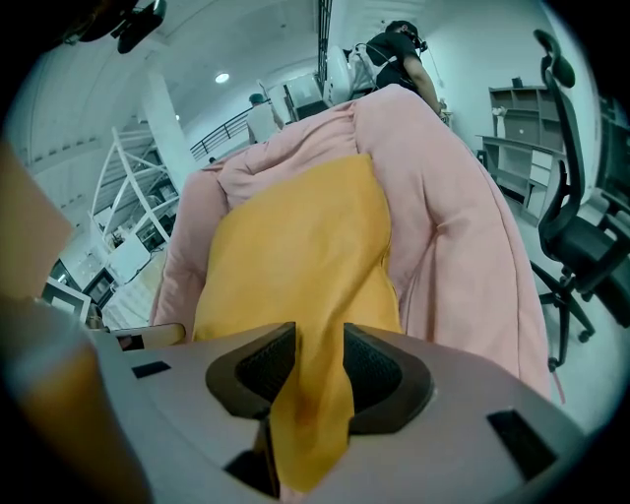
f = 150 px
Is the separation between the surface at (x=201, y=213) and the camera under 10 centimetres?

Nope

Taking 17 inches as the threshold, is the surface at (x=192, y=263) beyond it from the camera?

Nope

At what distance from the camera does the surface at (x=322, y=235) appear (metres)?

About 0.164 metres

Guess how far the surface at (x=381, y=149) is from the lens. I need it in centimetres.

About 19.8 centimetres

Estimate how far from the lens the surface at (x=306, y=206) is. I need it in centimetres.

About 18.9 centimetres

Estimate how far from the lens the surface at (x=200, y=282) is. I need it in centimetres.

About 29.9 centimetres

